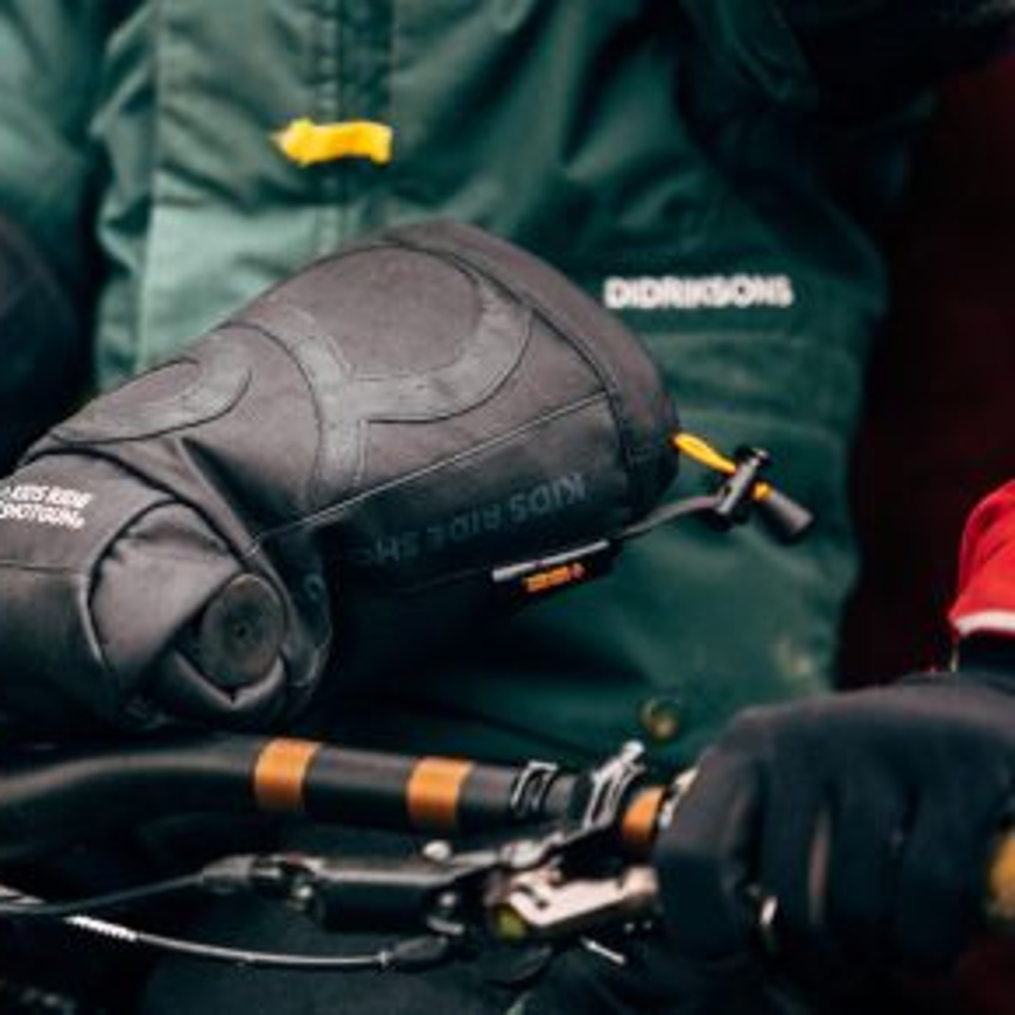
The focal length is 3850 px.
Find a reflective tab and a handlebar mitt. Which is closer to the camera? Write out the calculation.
Reflective tab: pixel (334, 141), depth ≈ 132.4 cm
Handlebar mitt: pixel (295, 491), depth ≈ 115.8 cm
Compare the depths: 115.8 < 132.4
Answer: handlebar mitt
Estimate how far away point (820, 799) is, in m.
1.03
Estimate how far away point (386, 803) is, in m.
1.09
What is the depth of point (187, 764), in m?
1.12
